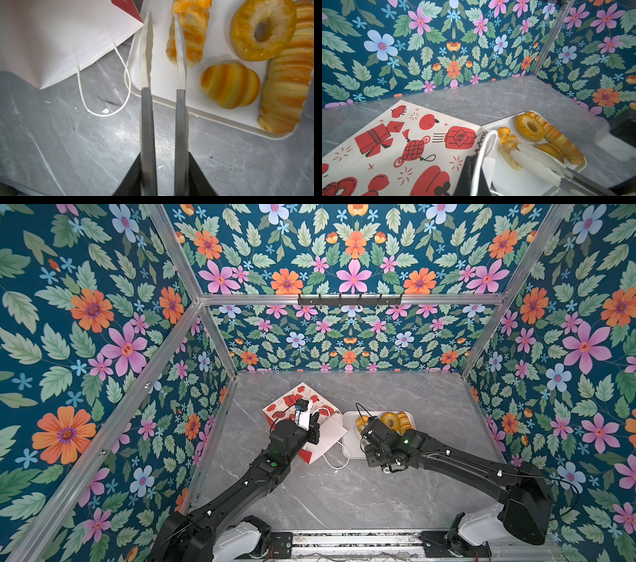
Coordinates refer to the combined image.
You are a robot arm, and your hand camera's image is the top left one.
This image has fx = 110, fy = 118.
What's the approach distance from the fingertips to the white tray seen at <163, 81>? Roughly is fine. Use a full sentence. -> Looking down the gripper's axis, the fingertips are behind the white tray seen at <163, 81> by 5 in.
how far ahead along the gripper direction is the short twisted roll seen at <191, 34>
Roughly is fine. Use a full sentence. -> The gripper's remaining advance to be level with the short twisted roll seen at <191, 34> is 4 in.
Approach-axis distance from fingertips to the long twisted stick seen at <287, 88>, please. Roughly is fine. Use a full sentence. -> The fingertips would come level with the long twisted stick seen at <287, 88> after a forward move of 3 in.
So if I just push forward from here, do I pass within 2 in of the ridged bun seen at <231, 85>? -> No.
